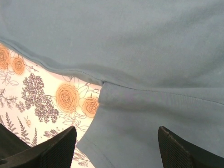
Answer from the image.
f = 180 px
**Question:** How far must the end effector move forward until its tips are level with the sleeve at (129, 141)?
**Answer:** Still 0.024 metres.

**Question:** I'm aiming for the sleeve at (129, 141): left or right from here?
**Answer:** right

